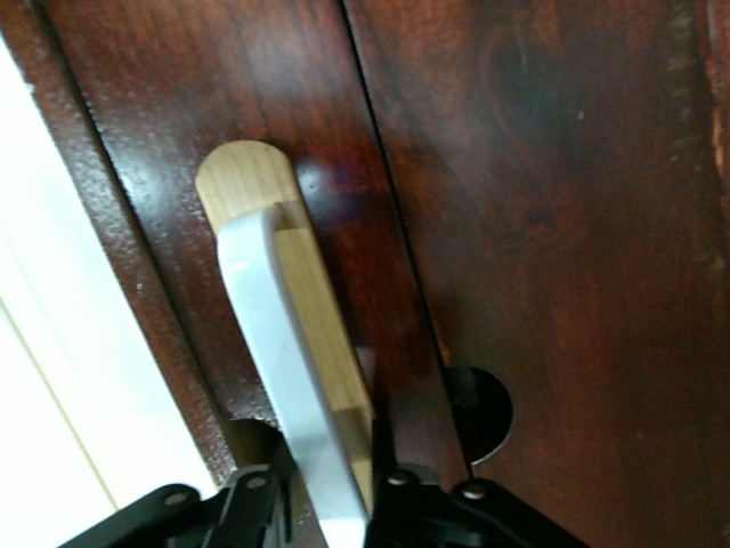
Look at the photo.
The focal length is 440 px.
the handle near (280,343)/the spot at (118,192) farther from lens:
The spot at (118,192).
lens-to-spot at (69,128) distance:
13.1 centimetres.
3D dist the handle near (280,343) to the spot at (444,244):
6.1 centimetres.
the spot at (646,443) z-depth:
16.5 centimetres.
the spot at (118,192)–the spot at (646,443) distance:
20.5 centimetres.
